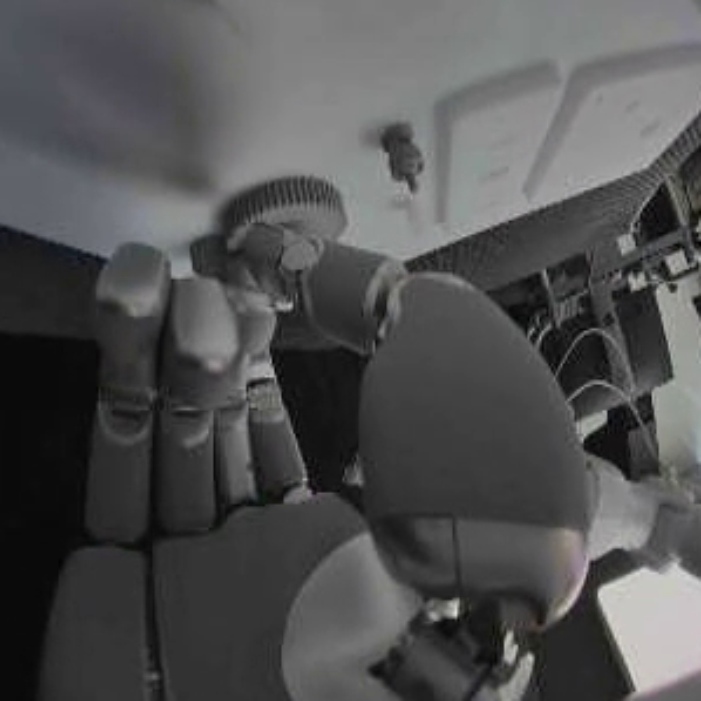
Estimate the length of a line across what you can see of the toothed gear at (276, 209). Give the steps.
Actual size ≈ 5.7 cm
Edges: (220, 213), (344, 205)
Size in the image = sqrt((344 - 220)^2 + (213 - 205)^2) = 124 px
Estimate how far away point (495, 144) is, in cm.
12.2
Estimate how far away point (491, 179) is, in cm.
15.4
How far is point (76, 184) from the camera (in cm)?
9.1
